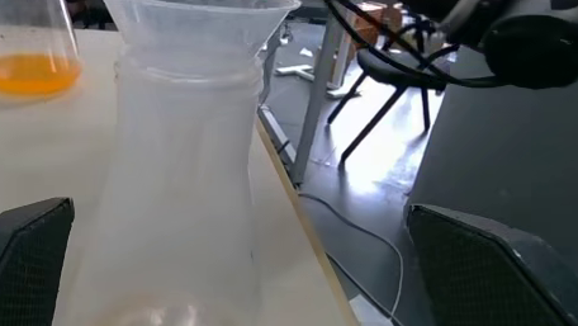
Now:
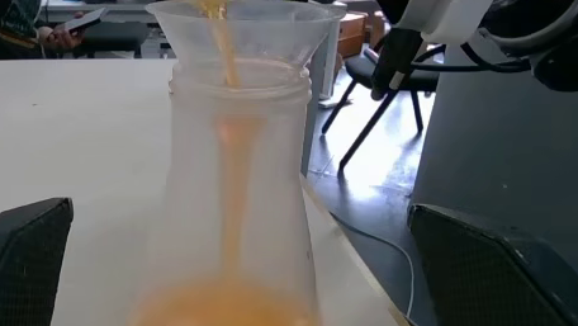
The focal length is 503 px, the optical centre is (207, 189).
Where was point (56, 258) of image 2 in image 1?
on the gripper
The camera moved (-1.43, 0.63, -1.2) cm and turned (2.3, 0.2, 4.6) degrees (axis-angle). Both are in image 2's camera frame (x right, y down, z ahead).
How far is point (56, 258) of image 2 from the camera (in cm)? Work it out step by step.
Same point in image 1: it moves with the camera, so can't triangulate
Depth by eye ≈ 9.1 cm
